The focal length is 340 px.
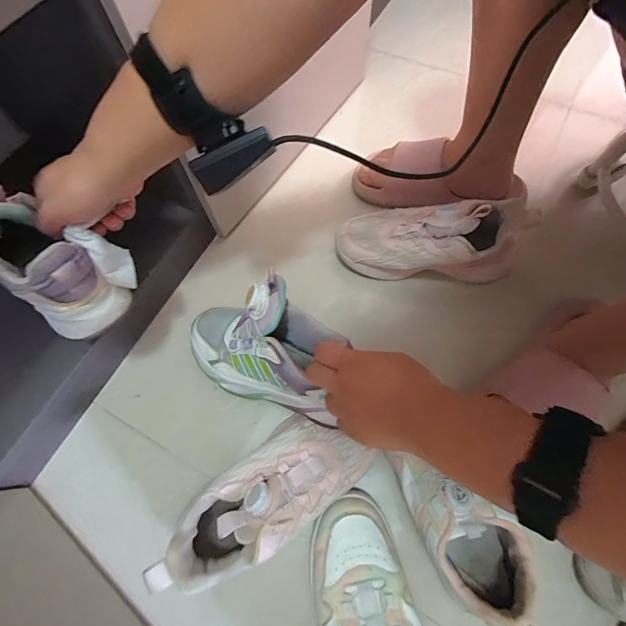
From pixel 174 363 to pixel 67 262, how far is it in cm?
20.3

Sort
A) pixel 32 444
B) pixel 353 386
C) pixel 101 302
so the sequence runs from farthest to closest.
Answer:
pixel 32 444 → pixel 101 302 → pixel 353 386

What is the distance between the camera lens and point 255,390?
39.7 cm

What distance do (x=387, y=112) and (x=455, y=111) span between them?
12.1cm

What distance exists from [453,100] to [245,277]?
1.652 ft

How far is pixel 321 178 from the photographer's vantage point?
557mm

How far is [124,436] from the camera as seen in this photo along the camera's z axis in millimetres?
432

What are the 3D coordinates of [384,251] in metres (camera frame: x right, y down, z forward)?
(0.096, -0.083, 0.460)

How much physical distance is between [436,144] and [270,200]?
26.0cm

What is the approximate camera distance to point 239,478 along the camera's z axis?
344 mm

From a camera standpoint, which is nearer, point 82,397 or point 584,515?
point 584,515

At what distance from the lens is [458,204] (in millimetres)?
449

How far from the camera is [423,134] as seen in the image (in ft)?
2.057

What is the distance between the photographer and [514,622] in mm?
279

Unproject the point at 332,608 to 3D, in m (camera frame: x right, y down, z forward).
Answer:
(0.018, 0.270, 0.315)

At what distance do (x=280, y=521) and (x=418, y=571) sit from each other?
21.8 cm

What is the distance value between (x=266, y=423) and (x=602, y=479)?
0.327m

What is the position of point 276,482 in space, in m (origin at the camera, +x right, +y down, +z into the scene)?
(-0.037, 0.173, 0.350)

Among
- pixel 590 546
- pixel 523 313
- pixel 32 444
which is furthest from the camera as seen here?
pixel 523 313

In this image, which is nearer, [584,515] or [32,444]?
[584,515]

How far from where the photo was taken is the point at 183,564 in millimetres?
287

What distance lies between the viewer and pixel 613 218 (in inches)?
18.80

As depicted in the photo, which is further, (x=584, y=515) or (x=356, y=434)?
(x=356, y=434)
